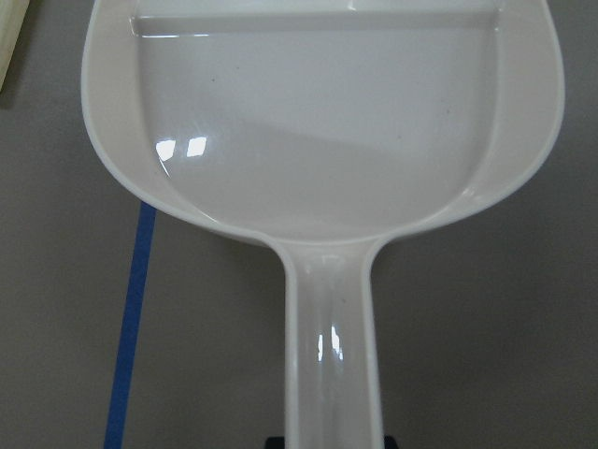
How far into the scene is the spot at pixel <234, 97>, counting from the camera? Around 232 mm.
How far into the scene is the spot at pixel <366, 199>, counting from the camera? Around 216 mm.
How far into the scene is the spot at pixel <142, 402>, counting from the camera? Around 249 mm.
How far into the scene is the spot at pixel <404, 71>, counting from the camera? Around 235 mm.
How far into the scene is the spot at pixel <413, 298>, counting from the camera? Around 274 mm.
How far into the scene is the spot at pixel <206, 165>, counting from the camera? Around 222 mm.
